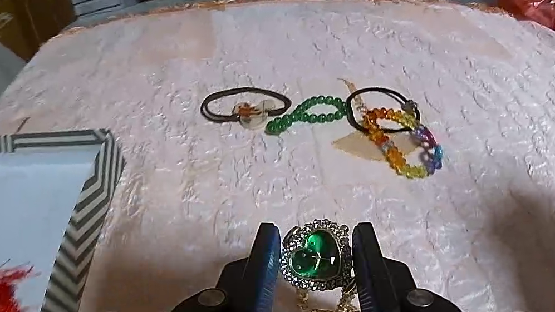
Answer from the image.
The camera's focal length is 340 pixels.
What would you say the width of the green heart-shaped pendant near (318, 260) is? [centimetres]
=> 2 cm.
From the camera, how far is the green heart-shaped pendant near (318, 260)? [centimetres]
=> 12 cm.
